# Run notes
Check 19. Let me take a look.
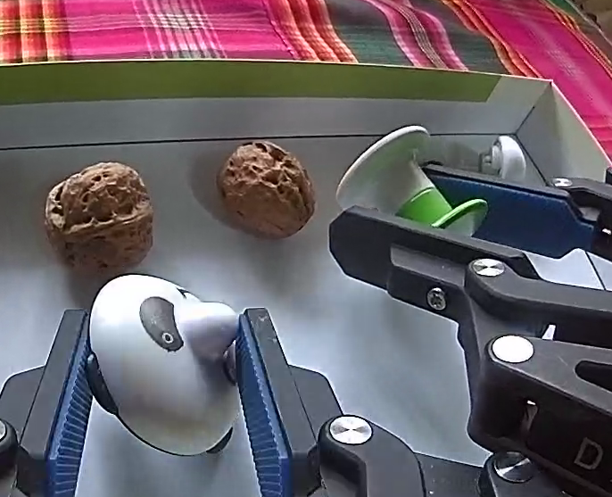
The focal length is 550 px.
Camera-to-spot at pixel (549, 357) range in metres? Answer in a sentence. I'd estimate 0.083 meters.
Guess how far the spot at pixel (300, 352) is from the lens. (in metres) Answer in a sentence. Its depth is about 0.153 meters.
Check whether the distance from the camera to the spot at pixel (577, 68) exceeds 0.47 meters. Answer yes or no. No
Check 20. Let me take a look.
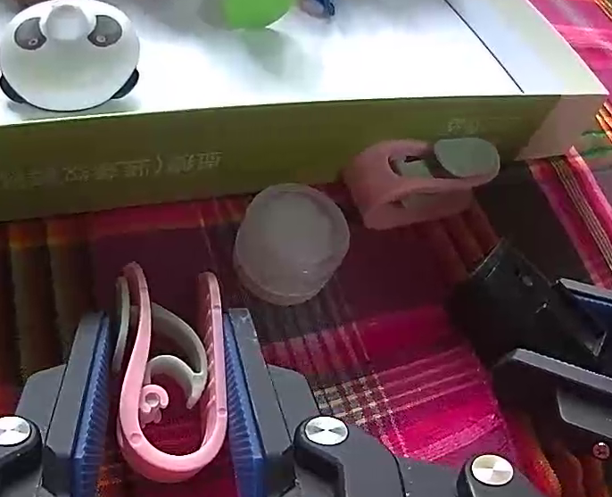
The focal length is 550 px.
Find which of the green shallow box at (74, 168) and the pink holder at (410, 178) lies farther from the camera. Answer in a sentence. It would be the pink holder.
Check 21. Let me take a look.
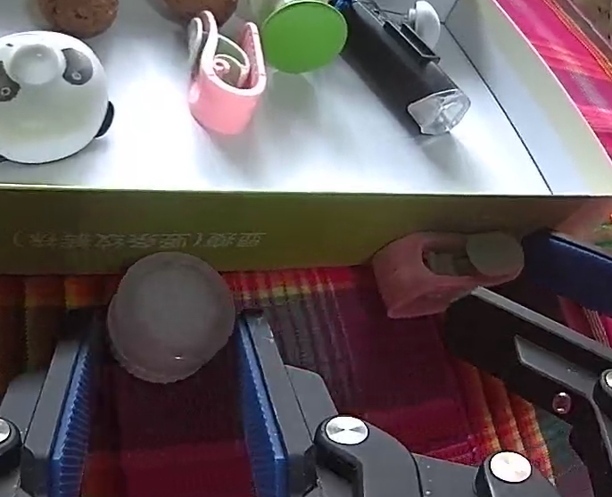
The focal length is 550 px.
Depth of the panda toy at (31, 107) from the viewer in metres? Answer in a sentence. The panda toy at (31, 107) sits about 0.129 meters away.
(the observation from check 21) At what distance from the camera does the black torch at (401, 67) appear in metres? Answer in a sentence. That's 0.205 meters.
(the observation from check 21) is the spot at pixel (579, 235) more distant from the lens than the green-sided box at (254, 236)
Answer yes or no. Yes
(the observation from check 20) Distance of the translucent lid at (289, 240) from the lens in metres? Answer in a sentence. I'd say 0.133 meters.
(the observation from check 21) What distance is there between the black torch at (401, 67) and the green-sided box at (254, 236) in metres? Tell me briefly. Just about 0.111 meters.
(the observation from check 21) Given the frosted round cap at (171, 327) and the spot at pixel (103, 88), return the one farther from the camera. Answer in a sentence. The spot at pixel (103, 88) is further away.
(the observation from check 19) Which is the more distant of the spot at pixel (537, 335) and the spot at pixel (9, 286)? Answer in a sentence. The spot at pixel (9, 286) is more distant.
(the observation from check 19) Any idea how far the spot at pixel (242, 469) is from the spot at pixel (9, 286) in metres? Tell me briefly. About 0.077 meters, straight-line.
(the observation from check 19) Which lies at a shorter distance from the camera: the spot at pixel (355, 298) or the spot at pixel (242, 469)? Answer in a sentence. I'd say the spot at pixel (242, 469).
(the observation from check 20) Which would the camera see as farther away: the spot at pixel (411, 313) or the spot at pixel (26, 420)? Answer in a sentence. The spot at pixel (411, 313), it's more distant.
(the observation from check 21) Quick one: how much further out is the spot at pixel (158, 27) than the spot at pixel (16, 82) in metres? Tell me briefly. 0.064 meters farther.
